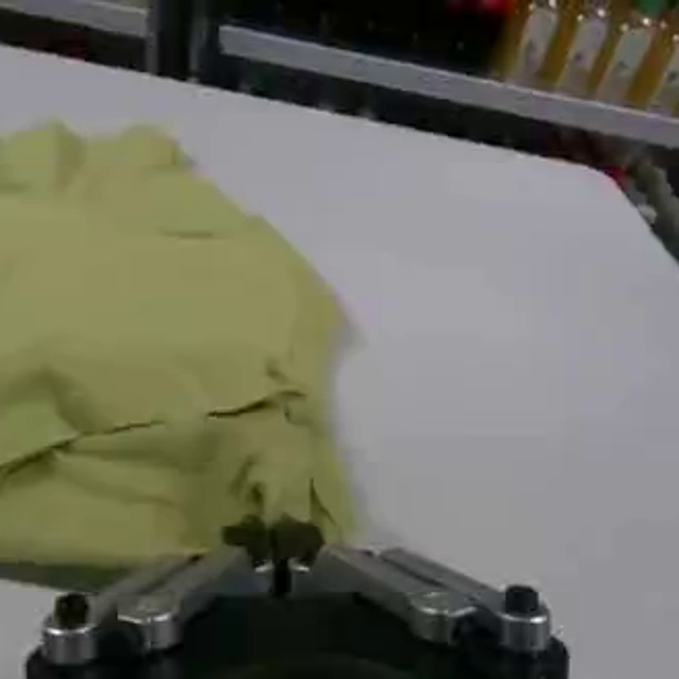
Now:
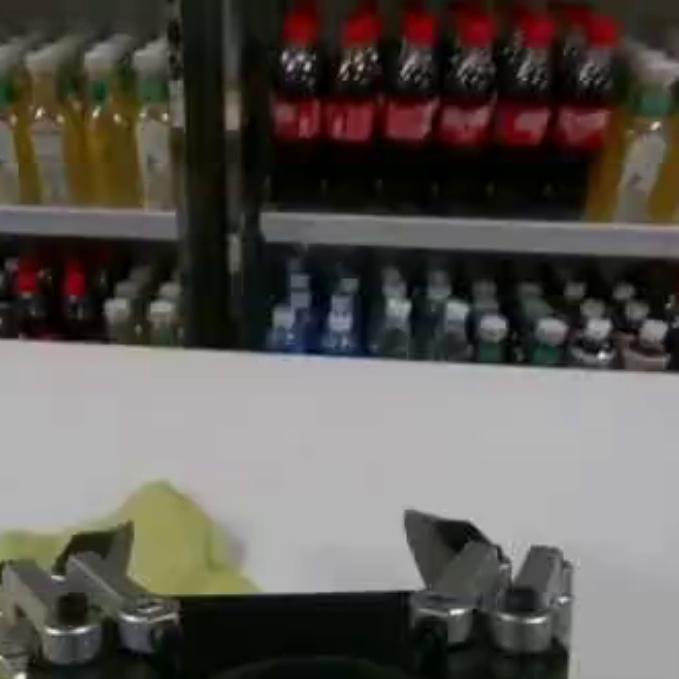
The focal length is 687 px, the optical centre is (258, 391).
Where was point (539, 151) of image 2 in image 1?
[459, 9]
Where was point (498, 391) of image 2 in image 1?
[365, 134]
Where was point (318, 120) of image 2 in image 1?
out of view
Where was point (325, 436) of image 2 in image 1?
[243, 134]
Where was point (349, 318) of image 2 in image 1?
hidden
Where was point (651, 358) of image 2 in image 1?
hidden
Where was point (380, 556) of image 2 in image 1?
[265, 184]
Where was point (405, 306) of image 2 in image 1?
hidden
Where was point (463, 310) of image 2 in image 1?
hidden
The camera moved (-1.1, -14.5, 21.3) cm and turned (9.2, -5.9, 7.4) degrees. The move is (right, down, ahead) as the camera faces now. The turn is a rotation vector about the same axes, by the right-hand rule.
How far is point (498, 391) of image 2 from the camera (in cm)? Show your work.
In image 1: (365, 134)
Lens distortion: small
With the camera's turn undone = (365, 134) rotated by (-9.2, 5.9, -7.4) degrees = (406, 234)
Disparity in y = 234 - 391 = -157 px
Pixels from centre = 234 - 391 = -157 px
Depth = (focal length × move down - pixels from centre × move ahead) / disparity = (687 × (-14.5) - (-157) × 21.3) / (-157) = (-9961.5 - (-3344.1)) / (-157) = -6617.4 / (-157) = 42.1 cm
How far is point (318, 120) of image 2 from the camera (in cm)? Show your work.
In image 1: out of view, so can't triangulate
Depth ≈ 86.9 cm
